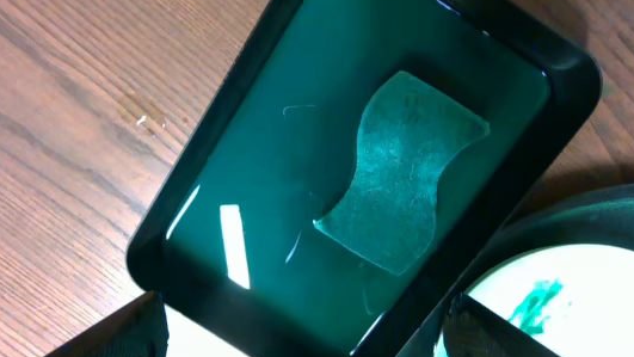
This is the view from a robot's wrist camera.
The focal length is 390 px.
### How far away from the viewer does the spot at (195, 65) sit?
a: 266 mm b: 159 mm
a

### From where this photo was taken, how far away is the spot at (248, 49)?
a: 350 mm b: 707 mm c: 246 mm d: 497 mm
c

### Taking 470 mm as the threshold, is the spot at (189, 221) beyond it from the camera?
a: No b: Yes
a

### The spot at (171, 10) is less than 200 mm from camera, true?
a: No b: Yes
a

### What is the direct line distance between the spot at (171, 10) and the spot at (248, 49)?
a: 36 mm b: 66 mm c: 11 mm d: 20 mm
b

### What's the distance from my viewpoint to the spot at (145, 14)?
a: 125 mm b: 261 mm
b

### Looking at this photo, what's the depth of the spot at (444, 213)?
a: 504 mm b: 916 mm c: 278 mm
c

